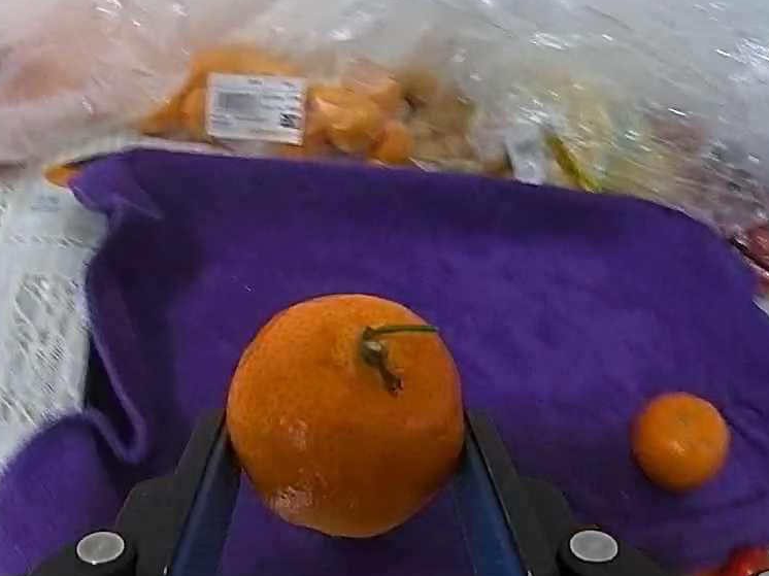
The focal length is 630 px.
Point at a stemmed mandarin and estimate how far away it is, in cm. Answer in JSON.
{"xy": [345, 414], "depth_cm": 9.2}
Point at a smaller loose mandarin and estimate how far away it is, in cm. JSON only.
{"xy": [680, 441], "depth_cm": 22.2}
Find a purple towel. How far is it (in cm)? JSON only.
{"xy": [457, 263], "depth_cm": 32.1}
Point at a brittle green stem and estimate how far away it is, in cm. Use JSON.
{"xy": [372, 346], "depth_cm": 9.7}
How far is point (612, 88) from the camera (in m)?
0.32
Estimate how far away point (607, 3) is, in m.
0.27
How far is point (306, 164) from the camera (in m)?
0.30
